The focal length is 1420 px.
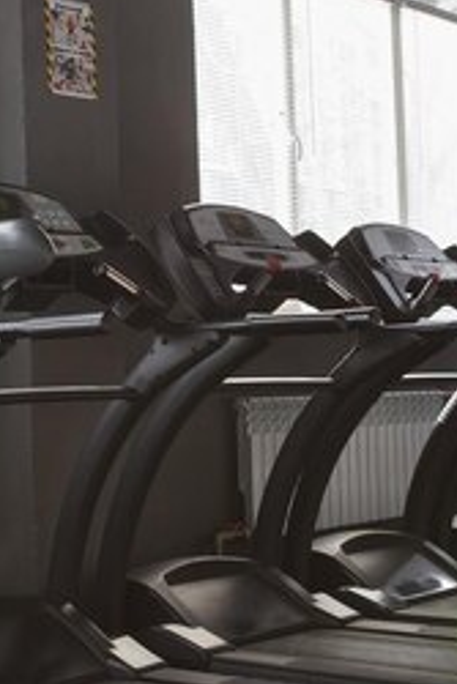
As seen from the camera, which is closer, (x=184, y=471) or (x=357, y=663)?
(x=357, y=663)

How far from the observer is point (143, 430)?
3896mm

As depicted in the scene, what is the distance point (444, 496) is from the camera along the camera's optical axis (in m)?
4.98

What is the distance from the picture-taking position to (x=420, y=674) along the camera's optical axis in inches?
137

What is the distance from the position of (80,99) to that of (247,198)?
4.25ft

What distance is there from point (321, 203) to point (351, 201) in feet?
0.74

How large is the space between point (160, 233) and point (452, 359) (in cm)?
300

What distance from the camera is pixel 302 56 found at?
5973 mm

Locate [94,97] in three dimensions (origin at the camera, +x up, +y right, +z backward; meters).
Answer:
(0.78, -0.43, -4.53)

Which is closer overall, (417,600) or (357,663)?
(357,663)

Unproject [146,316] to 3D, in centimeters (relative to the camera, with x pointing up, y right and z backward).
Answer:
(6, -20, -348)

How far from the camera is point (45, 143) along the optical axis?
434 centimetres

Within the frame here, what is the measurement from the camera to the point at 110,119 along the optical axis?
4603 millimetres

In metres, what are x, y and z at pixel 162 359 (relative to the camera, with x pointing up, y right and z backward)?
(-0.05, -0.17, -3.72)

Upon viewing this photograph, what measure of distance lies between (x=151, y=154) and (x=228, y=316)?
1.49 metres

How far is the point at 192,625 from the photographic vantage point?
3771mm

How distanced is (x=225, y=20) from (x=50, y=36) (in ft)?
4.48

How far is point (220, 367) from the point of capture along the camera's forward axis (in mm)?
3793

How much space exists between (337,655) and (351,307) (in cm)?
98

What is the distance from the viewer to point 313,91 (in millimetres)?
6037
